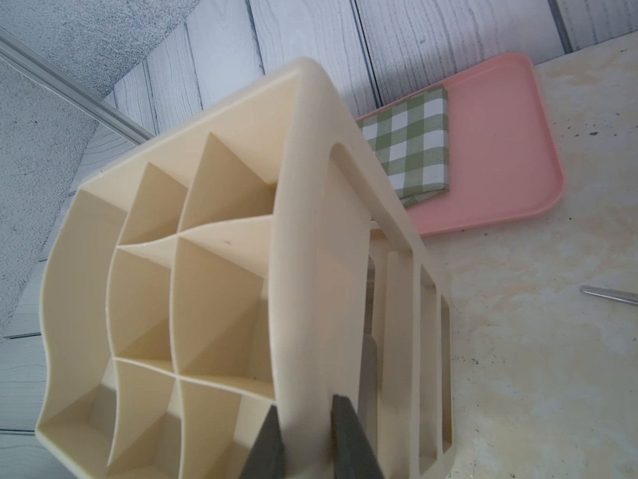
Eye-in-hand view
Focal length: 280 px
Input: Where, right or left, would the pink tray at column 494, row 144 be in a top-bottom flipped copy of the picture?
Output: Right.
Input: Suppose the pink tray at column 494, row 144 gets bumped rightward in the photo. Does that move it toward the centre?
Output: No.
